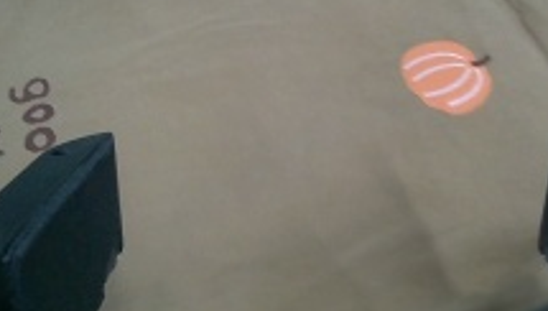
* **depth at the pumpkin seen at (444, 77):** 17cm.
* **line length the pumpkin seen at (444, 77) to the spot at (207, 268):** 9cm.
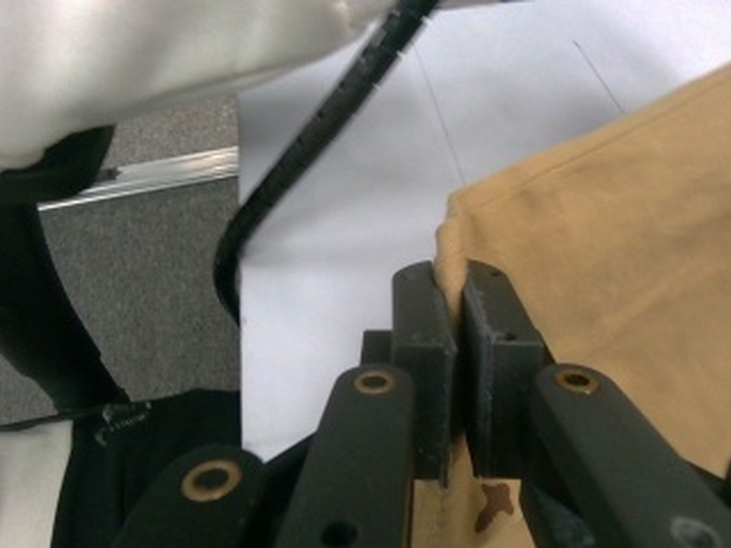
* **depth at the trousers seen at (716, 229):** 18cm.
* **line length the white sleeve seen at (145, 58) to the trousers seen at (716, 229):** 22cm.
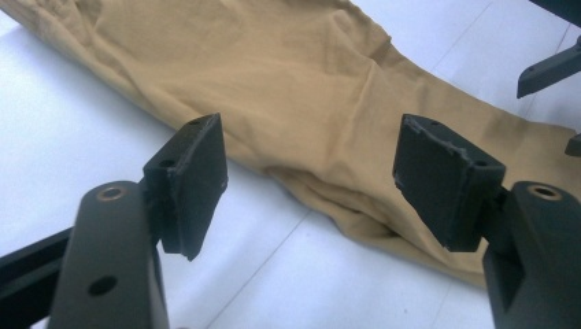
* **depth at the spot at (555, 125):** 27cm.
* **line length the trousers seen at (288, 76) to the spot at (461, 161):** 16cm.
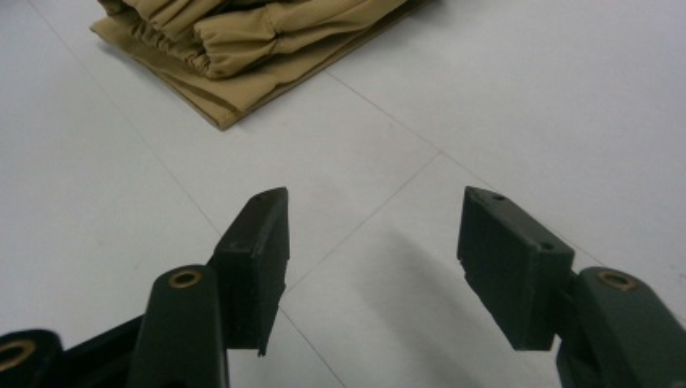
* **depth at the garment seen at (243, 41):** 17cm.
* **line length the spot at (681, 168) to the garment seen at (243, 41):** 20cm.
